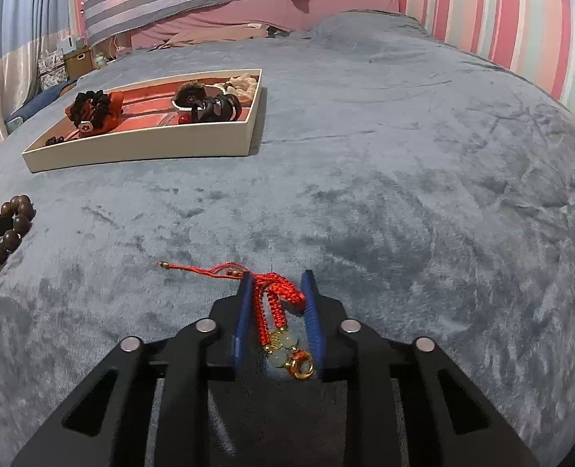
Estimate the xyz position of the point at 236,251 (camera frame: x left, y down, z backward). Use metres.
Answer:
(0.029, 0.011, -0.142)

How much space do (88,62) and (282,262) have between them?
2493 mm

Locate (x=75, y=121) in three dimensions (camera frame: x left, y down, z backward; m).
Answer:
(0.291, -0.149, -0.222)

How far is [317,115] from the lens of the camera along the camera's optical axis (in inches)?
11.29

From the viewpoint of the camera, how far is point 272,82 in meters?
0.401

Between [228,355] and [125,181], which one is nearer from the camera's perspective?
[228,355]

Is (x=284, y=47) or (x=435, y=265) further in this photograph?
(x=284, y=47)

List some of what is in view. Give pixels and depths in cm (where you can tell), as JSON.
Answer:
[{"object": "red cord bracelet", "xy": [274, 300]}, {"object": "tray", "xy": [145, 148], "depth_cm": 20.2}]

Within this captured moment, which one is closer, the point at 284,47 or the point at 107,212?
the point at 107,212

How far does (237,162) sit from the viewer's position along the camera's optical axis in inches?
8.17

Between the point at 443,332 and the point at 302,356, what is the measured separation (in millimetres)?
83

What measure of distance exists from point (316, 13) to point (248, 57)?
3.833 ft

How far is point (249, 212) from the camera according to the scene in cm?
16.4

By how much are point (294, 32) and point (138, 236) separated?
65.25 inches

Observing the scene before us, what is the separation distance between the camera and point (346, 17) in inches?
39.86

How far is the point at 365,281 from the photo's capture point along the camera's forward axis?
13.0cm

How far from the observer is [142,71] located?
1.883 feet

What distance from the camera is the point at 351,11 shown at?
108.4cm
